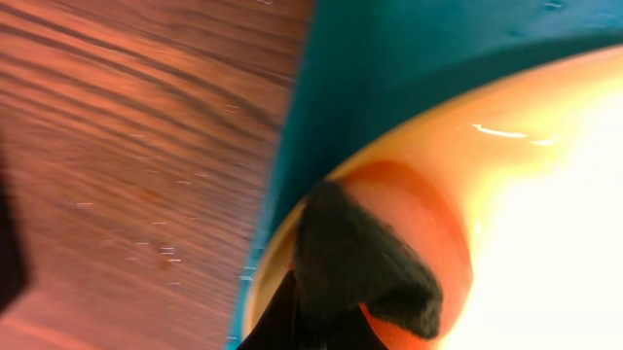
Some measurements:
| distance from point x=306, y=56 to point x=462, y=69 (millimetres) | 39 |
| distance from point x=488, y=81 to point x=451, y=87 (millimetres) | 9 |
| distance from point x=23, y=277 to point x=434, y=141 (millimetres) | 186 |
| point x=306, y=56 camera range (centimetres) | 8.2 |
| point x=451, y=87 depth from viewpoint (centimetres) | 8.0 |
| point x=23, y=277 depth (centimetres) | 14.5 |
